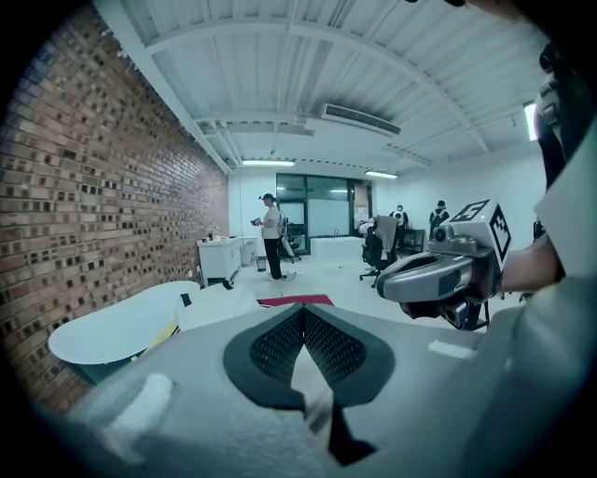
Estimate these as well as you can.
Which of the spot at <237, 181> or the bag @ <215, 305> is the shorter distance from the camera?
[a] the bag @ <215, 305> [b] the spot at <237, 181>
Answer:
a
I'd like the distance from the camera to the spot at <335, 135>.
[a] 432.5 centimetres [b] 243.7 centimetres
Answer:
b
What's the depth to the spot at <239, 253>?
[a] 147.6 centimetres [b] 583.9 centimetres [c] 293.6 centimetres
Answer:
c
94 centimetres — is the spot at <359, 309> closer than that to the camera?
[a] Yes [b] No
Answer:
b
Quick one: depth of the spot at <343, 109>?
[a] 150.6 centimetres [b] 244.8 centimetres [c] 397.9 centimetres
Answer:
a
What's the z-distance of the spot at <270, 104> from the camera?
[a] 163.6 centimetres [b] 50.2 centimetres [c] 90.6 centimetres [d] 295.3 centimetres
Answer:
a
